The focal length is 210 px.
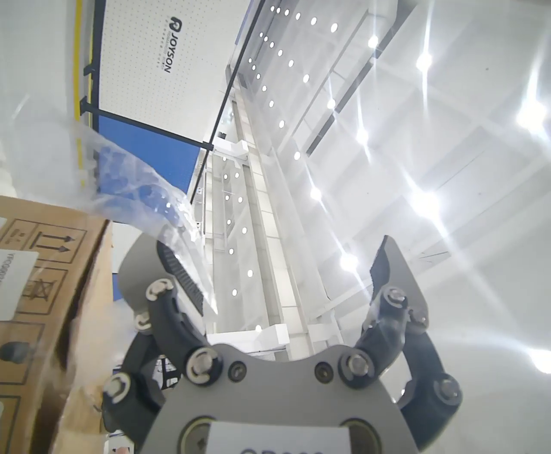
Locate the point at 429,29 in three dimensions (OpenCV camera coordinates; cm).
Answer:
(251.0, -334.2, 307.6)

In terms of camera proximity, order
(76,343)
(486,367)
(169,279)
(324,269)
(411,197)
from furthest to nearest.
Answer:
(324,269)
(411,197)
(486,367)
(76,343)
(169,279)

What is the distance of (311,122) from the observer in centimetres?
506.6

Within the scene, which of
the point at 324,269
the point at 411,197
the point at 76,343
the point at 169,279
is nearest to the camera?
the point at 169,279

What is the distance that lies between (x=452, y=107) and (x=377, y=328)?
436.4 centimetres

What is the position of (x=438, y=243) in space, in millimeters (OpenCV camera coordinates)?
(2562, 258, 3262)

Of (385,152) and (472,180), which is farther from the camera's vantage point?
(385,152)

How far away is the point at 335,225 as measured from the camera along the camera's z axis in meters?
4.620

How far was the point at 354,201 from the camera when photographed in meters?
4.276

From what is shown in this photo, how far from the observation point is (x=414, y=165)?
344.6cm

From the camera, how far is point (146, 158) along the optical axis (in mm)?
2316

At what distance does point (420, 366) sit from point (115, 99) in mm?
2694

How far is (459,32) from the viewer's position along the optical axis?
276.0 cm

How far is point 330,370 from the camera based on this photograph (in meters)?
0.061

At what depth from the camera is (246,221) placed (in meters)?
6.112

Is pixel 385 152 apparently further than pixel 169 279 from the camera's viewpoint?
Yes

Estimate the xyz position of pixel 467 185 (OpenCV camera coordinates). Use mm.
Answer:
(2779, -628, 2907)

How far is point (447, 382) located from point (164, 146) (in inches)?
109.23

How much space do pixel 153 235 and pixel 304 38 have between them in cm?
696.4

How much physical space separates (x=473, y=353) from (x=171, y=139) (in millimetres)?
4729

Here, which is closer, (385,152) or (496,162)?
(496,162)

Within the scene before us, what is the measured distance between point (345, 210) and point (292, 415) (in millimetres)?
4625

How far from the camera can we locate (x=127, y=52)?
160.6cm
